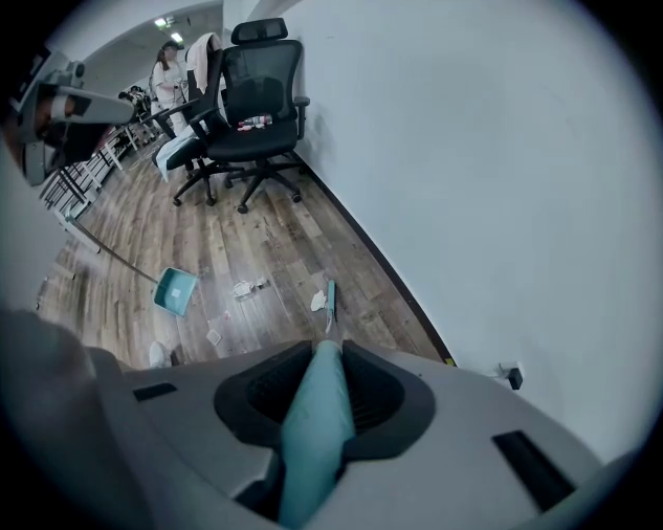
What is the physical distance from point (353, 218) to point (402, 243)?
14.99 inches

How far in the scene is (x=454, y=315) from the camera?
1.856ft

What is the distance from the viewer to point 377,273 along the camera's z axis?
88.8cm

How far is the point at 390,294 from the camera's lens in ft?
2.75

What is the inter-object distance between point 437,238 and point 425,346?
581 millimetres

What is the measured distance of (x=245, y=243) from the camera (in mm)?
888

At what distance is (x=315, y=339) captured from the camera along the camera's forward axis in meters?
0.70

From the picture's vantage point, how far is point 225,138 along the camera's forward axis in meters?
0.69

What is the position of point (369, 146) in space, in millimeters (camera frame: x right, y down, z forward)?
(167, -521, 590)

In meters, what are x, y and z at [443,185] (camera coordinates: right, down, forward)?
(0.357, -0.251, 0.413)

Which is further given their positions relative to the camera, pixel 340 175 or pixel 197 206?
pixel 197 206

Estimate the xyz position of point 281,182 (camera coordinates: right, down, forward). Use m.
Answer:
(-0.360, -0.591, 1.033)

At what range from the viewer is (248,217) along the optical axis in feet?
3.22

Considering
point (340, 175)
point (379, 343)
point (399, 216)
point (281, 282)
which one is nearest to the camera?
point (399, 216)

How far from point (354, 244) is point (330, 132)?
68.5cm

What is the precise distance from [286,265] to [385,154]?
0.72 meters

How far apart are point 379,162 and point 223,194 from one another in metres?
1.18

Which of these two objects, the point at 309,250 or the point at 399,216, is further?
the point at 309,250

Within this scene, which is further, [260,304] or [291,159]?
[291,159]

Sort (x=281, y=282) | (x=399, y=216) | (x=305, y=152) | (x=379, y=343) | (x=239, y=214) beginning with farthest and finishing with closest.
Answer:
(x=305, y=152) → (x=239, y=214) → (x=281, y=282) → (x=379, y=343) → (x=399, y=216)

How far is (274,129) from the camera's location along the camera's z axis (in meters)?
0.76

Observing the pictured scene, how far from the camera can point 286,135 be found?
2.333ft

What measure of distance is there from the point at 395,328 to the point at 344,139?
101.7cm
